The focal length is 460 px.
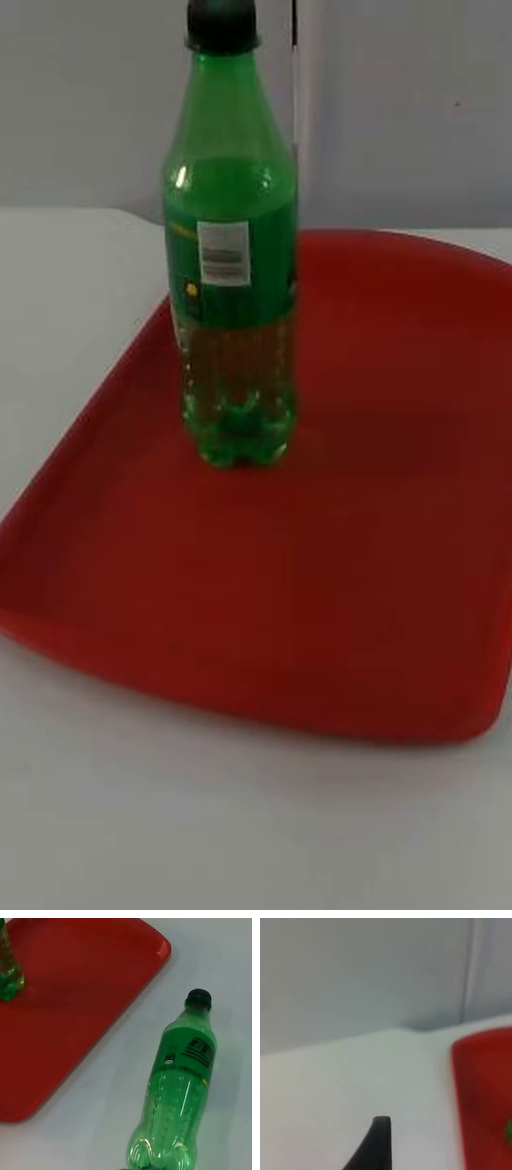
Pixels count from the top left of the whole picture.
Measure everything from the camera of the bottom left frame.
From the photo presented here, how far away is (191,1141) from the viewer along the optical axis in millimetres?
410

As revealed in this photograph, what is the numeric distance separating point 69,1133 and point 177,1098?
0.123m

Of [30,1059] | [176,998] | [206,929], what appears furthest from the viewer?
[206,929]

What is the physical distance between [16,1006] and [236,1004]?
28.2 cm

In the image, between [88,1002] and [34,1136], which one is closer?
[34,1136]

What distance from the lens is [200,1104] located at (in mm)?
433

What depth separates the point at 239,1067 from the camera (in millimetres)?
505

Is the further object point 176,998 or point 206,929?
point 206,929

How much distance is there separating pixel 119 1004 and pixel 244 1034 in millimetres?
163

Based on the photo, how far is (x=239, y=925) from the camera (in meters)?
0.697

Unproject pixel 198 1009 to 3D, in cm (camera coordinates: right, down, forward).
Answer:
(8.3, -4.0, 52.4)

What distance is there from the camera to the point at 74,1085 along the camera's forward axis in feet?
1.678

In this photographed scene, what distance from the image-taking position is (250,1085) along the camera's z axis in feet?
1.595

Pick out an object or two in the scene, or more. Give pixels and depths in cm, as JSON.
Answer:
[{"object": "black cap", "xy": [199, 997], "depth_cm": 53.0}, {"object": "green plastic bottle", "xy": [176, 1090], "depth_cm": 42.2}]

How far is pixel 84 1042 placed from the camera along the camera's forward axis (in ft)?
1.803

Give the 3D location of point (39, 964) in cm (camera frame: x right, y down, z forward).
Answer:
(-12.1, -11.1, 66.7)

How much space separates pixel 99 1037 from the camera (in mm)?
549

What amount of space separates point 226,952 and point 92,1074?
278 millimetres
